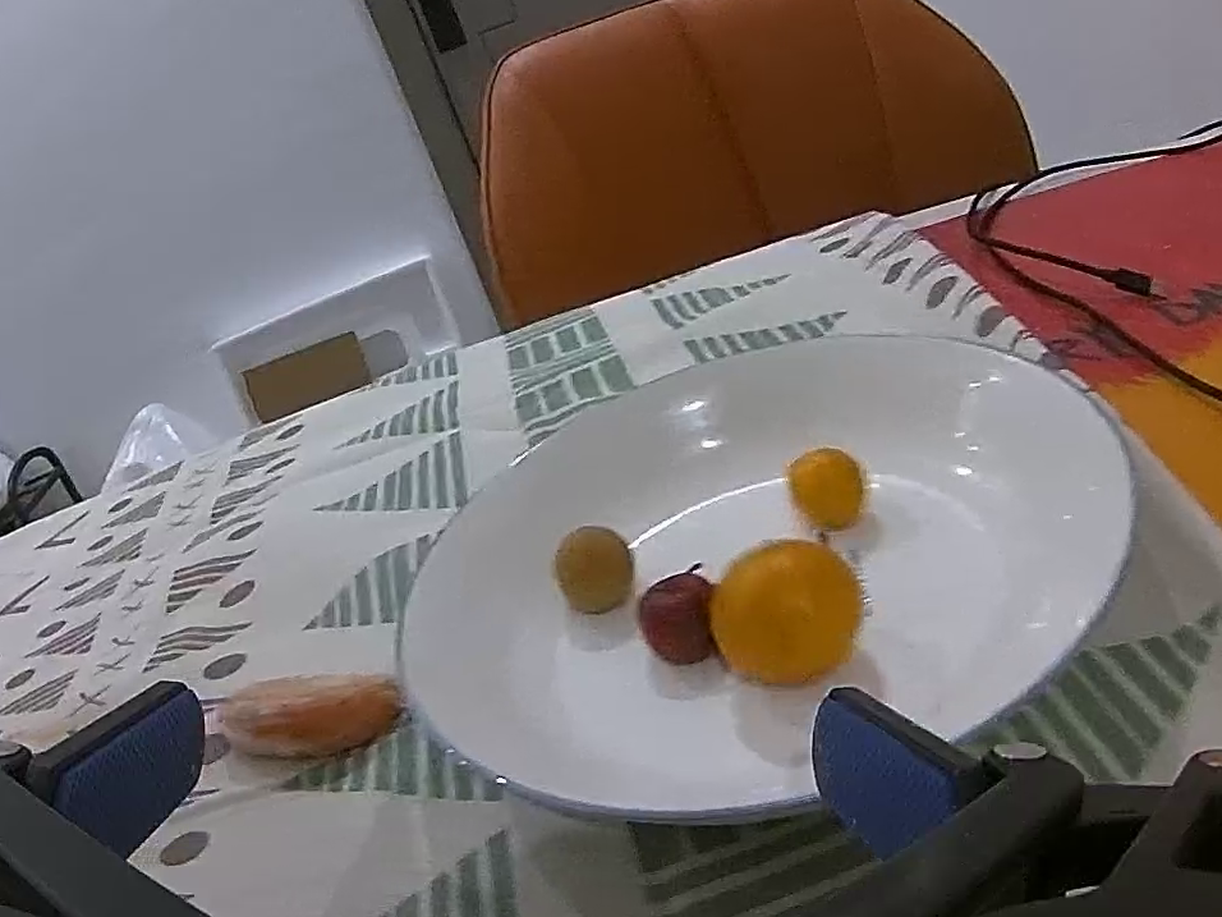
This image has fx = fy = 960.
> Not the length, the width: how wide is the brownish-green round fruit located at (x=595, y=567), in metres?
That'd be about 0.025 m.
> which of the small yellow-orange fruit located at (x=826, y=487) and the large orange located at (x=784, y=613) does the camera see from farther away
Probably the small yellow-orange fruit.
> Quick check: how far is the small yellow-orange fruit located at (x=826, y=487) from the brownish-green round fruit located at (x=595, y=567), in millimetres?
About 74 mm, straight-line.
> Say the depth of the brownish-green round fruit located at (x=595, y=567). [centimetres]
Maybe 28.7 cm.
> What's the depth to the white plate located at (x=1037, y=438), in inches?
Somewhere near 9.5 in.
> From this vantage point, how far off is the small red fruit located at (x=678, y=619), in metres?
0.252 m or so.
